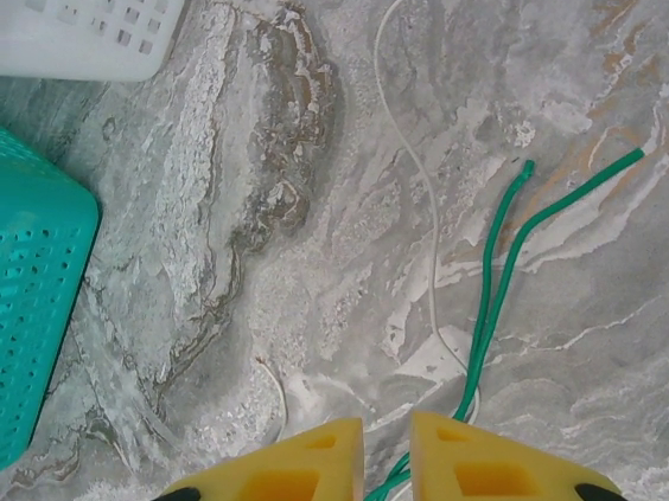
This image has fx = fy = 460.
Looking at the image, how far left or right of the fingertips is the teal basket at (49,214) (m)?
0.171 m left

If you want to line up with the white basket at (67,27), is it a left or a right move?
left

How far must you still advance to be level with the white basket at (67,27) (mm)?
approximately 137 mm

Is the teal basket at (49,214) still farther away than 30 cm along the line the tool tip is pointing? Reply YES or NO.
NO

